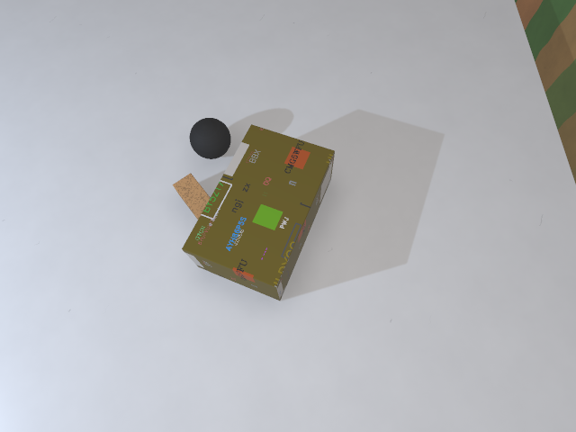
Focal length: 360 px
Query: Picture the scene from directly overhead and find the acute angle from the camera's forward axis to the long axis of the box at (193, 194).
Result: 33 deg
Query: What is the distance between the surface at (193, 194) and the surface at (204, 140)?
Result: 7cm
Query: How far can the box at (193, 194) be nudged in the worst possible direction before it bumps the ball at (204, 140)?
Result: 3cm
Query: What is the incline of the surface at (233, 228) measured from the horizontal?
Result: 0 deg
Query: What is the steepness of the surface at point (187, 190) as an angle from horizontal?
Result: 0 deg
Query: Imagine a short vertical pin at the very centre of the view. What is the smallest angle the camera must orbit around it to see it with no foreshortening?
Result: 66 deg
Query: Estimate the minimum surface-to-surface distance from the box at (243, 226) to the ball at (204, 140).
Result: 3cm
